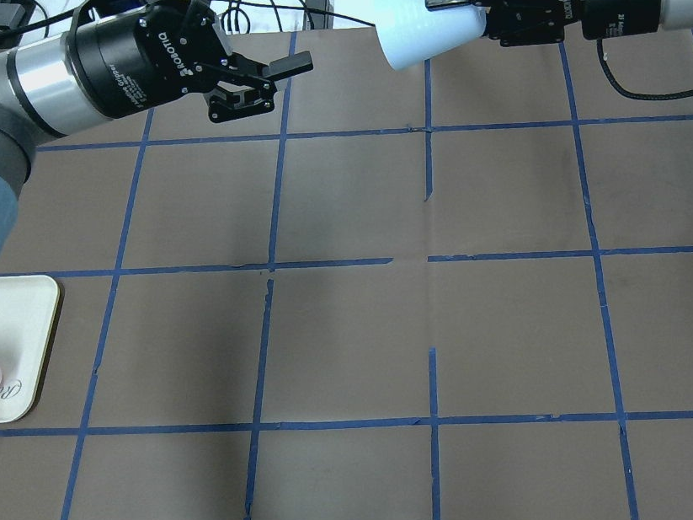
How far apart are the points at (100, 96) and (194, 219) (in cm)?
47.8
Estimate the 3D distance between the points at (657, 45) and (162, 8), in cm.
86.8
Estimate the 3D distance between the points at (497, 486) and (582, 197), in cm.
44.8
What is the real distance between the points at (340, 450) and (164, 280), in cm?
38.1
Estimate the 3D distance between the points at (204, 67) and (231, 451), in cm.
51.3
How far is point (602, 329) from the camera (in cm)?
82.8
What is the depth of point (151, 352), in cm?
84.7
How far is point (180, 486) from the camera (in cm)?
76.9
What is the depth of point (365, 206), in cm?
93.4
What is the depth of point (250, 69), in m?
0.523
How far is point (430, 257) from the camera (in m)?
0.886
